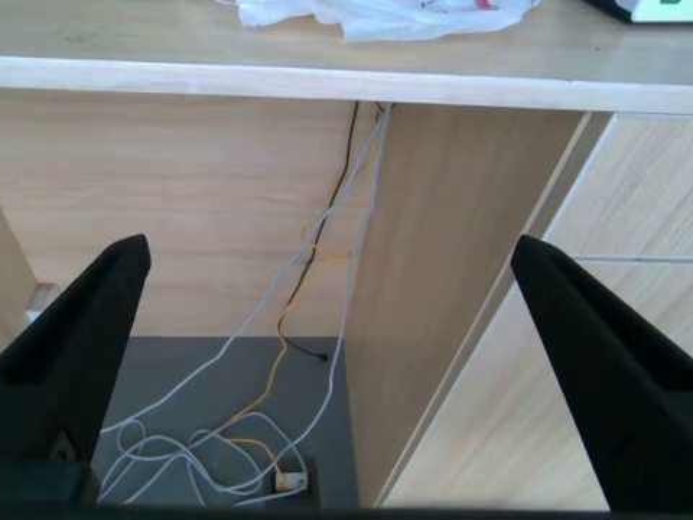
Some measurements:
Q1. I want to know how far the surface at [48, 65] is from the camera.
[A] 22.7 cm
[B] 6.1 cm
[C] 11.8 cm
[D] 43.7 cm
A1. [A]

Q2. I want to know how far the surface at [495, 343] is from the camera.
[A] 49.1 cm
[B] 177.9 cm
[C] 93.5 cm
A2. [A]

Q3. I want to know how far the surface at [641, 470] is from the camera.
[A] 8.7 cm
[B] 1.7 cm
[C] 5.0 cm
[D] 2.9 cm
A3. [A]

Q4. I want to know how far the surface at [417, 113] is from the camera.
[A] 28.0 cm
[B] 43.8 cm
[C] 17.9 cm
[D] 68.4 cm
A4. [D]

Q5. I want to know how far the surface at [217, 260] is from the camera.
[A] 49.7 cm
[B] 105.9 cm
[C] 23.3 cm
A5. [B]

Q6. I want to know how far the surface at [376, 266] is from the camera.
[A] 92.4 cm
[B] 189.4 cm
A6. [A]

